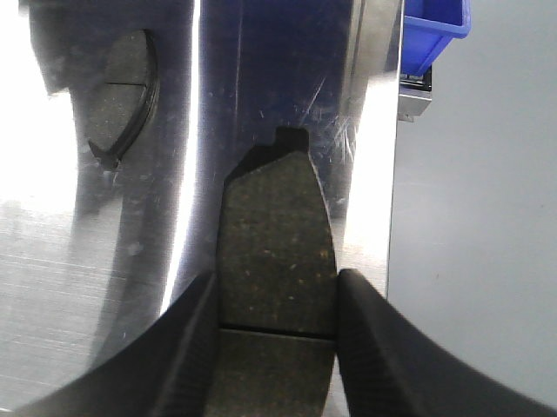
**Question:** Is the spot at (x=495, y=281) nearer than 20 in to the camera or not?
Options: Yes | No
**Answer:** No

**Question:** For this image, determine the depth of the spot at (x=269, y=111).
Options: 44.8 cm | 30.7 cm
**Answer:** 30.7 cm

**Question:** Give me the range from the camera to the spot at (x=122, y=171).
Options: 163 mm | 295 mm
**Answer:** 295 mm

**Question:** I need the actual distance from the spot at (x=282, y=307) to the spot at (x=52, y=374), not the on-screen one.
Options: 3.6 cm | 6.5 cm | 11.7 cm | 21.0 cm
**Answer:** 21.0 cm

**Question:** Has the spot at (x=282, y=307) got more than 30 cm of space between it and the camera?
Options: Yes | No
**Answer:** No

